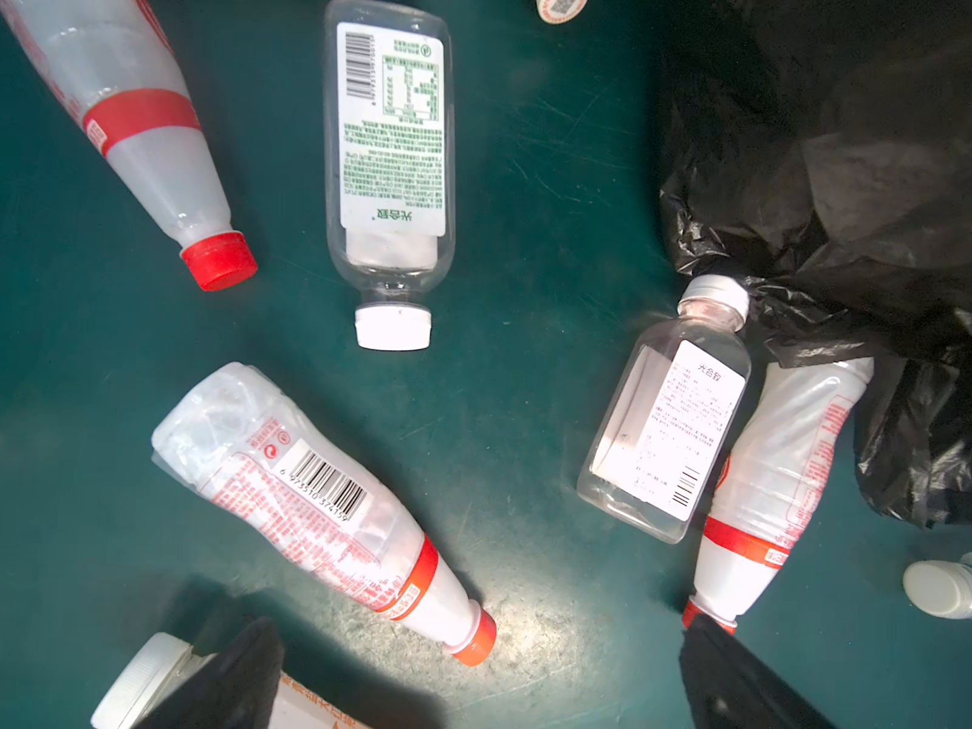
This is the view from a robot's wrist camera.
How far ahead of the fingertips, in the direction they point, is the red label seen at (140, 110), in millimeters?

150mm

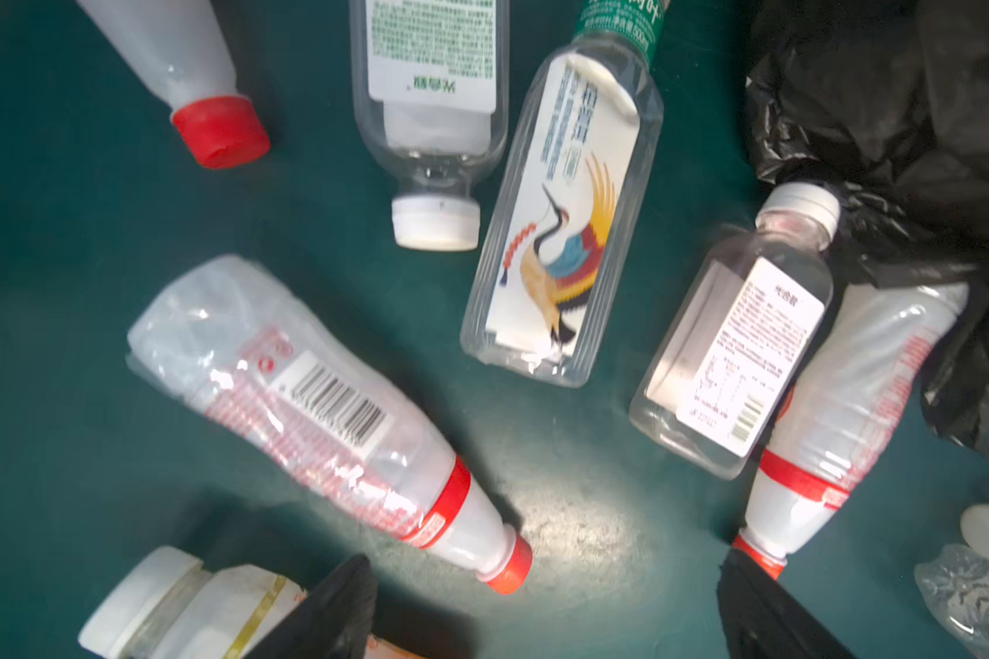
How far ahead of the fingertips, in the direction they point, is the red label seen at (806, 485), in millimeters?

108mm

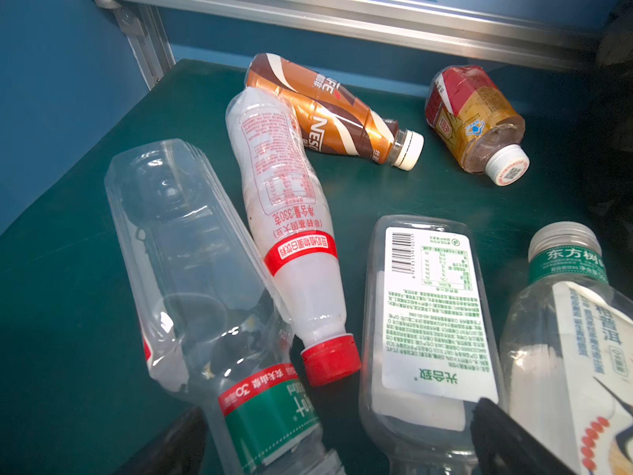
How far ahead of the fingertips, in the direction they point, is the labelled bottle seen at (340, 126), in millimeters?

193mm

